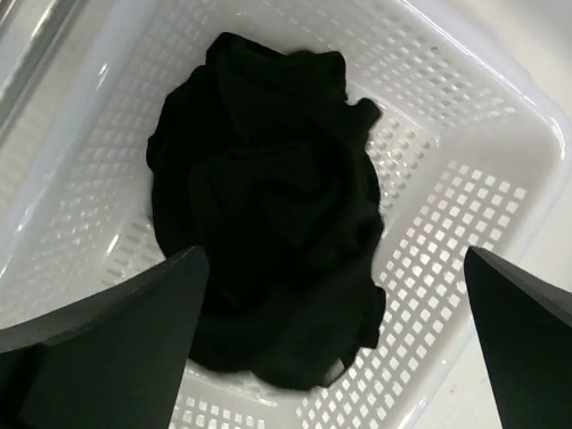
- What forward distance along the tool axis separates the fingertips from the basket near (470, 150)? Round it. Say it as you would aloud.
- six inches
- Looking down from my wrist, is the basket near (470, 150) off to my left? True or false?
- false
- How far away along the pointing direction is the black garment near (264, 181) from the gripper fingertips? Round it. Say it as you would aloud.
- four inches
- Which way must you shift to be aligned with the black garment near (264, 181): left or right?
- left
